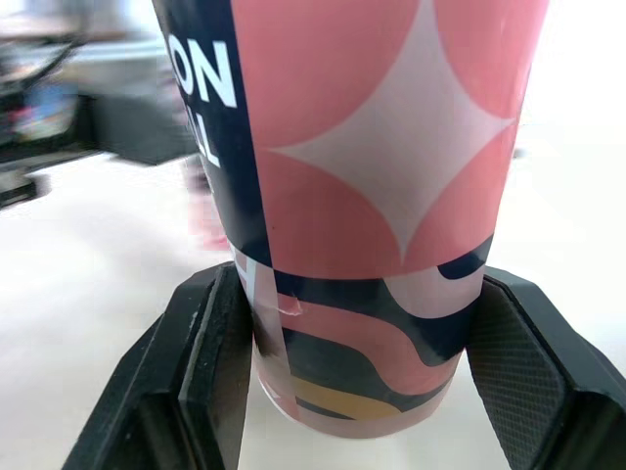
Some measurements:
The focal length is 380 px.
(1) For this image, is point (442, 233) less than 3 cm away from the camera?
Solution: No.
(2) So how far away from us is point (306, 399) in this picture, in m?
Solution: Estimated at 0.083 m.
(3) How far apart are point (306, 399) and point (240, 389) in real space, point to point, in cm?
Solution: ~1.7 cm
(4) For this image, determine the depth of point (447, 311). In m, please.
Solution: Roughly 0.070 m from the viewpoint.
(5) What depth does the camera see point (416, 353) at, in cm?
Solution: It's about 7.3 cm away.
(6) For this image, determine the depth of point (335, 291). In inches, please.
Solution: The depth is 2.5 in.
